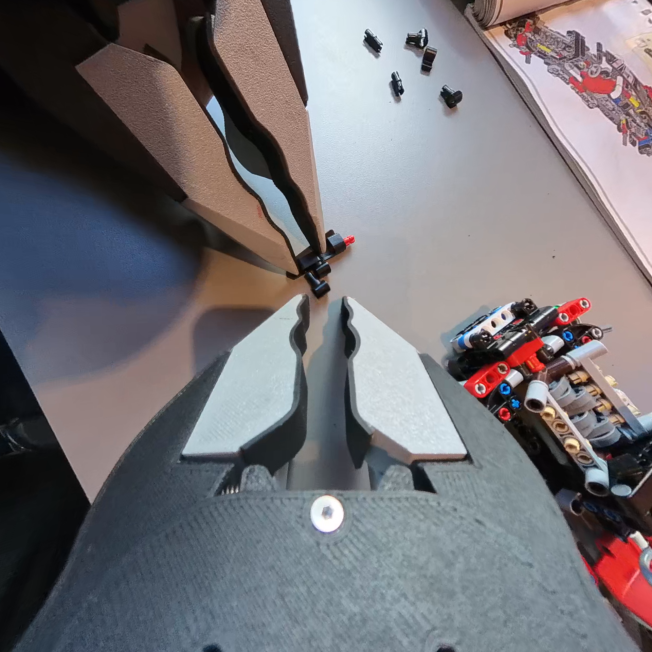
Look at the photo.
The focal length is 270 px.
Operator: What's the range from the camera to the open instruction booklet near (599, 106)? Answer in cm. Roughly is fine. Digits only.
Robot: 22
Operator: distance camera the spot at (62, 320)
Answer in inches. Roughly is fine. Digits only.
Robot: 5
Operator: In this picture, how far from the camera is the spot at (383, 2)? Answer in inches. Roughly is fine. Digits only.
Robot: 8
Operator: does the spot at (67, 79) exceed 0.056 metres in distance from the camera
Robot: Yes
